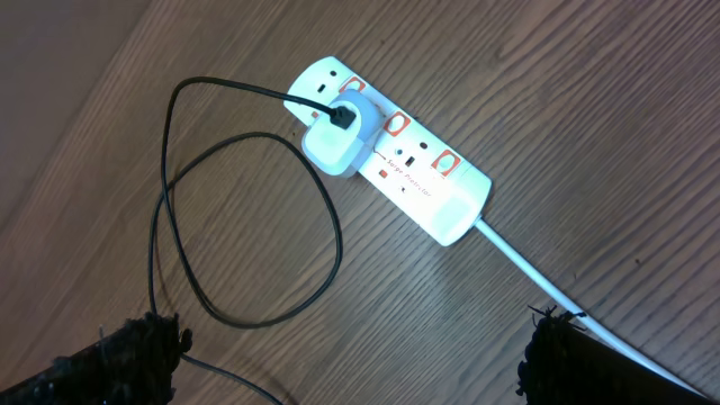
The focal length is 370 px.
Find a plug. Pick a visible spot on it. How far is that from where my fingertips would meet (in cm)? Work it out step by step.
Where the fingertips would meet: pixel (356, 335), depth ≈ 9.5 cm
Plug: pixel (341, 135), depth ≈ 29.0 cm
Ahead = object depth - fingertip depth = 29.0 - 9.5 = 19.5 cm
Right of the fingertips ≈ -1.2 cm
Down from the fingertips ≈ -8.7 cm
Straight-line distance = √(ahead² + right² + down²) = √(19.5² + (-1.2)² + (-8.7)²) = 21.4 cm
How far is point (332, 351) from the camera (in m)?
0.35
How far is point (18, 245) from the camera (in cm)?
50.6
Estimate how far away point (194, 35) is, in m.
0.42
